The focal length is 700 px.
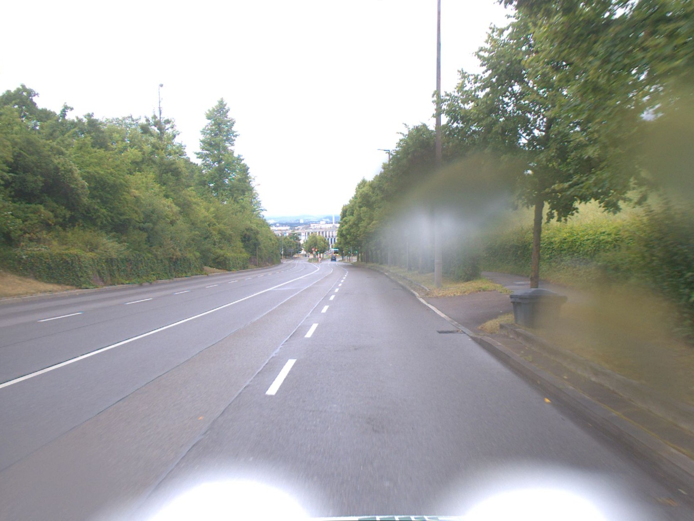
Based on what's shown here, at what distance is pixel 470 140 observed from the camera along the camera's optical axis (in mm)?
14631

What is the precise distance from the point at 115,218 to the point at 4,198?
21.0 ft

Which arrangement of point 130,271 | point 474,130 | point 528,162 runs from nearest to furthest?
point 528,162 → point 474,130 → point 130,271

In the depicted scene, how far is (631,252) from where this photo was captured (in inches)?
398

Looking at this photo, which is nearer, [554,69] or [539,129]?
[554,69]

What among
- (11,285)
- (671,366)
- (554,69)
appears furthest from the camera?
(11,285)

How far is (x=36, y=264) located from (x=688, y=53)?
27014 mm

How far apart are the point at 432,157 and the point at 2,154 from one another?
57.9ft

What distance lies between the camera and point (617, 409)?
6.41 meters

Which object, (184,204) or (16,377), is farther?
(184,204)

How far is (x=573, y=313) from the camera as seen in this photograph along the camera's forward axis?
14.4 metres

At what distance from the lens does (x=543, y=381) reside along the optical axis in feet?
28.0

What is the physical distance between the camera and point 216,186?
76247 mm

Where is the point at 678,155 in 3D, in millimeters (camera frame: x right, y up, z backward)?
(4061, 1225, -8404)

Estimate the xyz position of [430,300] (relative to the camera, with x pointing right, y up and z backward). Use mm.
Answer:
(2977, -1348, -24743)

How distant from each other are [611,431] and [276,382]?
4.08 metres

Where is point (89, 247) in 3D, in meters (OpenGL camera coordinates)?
(-11.10, 0.53, -30.71)

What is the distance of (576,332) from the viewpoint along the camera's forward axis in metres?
11.2

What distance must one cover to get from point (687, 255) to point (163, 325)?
1117cm

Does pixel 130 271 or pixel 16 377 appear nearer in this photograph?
pixel 16 377

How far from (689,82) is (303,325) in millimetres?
11453

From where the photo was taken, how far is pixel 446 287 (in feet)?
90.1

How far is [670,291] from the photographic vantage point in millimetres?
9235
